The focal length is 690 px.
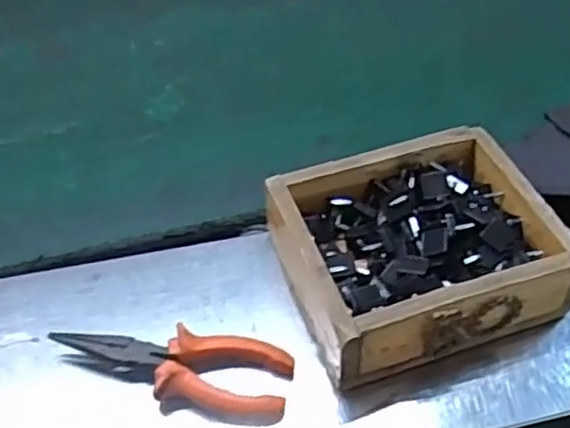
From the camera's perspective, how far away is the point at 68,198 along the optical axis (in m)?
0.61

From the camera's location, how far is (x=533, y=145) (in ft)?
2.00

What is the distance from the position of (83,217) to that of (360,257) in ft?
0.82

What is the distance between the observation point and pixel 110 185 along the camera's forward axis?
62.2cm

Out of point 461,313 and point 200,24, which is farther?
point 200,24

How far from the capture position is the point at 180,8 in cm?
82.6

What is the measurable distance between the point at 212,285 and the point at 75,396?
0.389 feet

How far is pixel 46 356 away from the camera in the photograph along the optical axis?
0.47 m

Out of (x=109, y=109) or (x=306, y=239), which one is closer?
(x=306, y=239)

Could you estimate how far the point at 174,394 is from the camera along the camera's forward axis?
435 mm

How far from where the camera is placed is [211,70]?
72.5cm

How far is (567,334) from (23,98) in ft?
1.87

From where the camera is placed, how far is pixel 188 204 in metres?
0.60

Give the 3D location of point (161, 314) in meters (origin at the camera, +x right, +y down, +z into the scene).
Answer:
(-0.087, 0.071, 0.490)

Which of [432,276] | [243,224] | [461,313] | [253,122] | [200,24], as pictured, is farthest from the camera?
[200,24]

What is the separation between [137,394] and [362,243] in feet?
0.62

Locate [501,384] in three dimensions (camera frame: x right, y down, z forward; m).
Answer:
(0.145, 0.114, 0.454)

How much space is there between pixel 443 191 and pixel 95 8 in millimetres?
536

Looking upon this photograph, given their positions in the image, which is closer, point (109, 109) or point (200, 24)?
point (109, 109)

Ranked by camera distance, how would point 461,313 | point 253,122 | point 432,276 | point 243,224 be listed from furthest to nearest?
point 253,122 → point 243,224 → point 432,276 → point 461,313

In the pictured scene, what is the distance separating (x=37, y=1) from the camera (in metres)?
0.86

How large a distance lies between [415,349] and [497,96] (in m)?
0.33

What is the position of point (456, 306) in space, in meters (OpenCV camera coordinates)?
(0.106, 0.057, 0.421)
